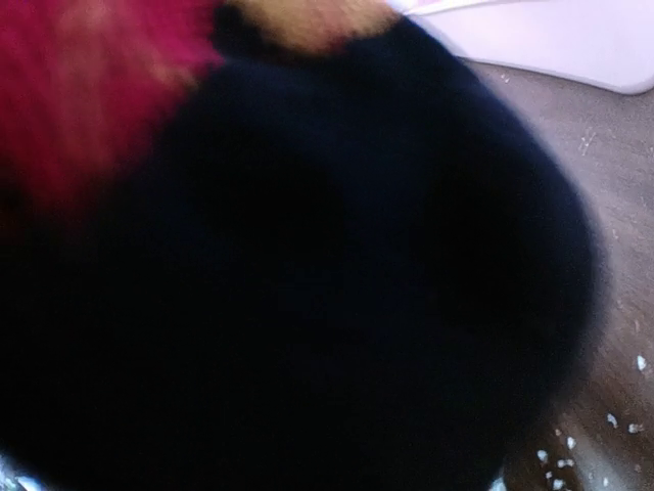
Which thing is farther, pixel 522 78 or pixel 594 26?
pixel 522 78

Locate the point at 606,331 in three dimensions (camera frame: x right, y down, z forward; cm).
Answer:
(11.2, 3.6, 10.8)

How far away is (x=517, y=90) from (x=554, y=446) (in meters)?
0.251

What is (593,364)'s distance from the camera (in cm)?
10.6

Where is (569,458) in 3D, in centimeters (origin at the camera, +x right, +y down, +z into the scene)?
(9.1, 8.2, 9.3)

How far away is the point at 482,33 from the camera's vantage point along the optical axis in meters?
0.223

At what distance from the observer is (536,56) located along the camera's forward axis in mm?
193

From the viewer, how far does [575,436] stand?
0.316ft

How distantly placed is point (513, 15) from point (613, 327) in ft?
0.599

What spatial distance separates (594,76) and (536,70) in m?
0.072

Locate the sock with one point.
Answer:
(308, 257)

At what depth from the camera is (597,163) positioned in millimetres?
146

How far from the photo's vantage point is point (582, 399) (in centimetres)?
10.2

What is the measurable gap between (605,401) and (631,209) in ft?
0.287

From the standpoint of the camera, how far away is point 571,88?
0.182 metres

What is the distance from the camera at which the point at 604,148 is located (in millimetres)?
145
